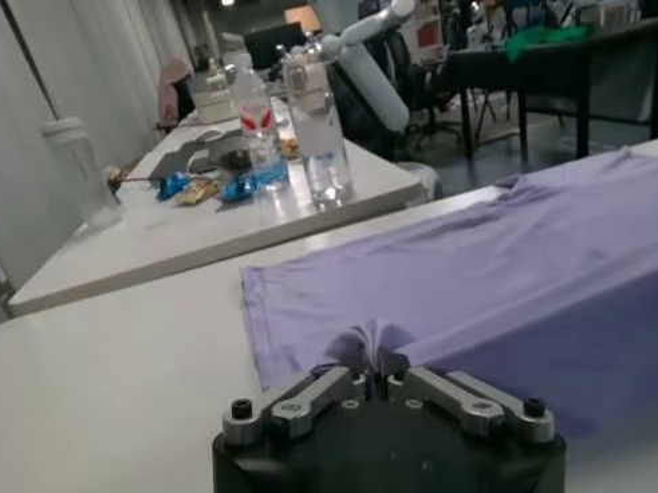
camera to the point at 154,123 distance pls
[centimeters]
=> ~505.2 centimeters
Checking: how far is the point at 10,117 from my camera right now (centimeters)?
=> ~221.0 centimeters
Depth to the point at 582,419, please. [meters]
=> ~0.233 meters
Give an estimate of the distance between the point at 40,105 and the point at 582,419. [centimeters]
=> ~304.0 centimeters
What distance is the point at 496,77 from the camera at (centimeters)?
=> ~260.6 centimeters
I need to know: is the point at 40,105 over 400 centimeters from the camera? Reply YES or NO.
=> NO
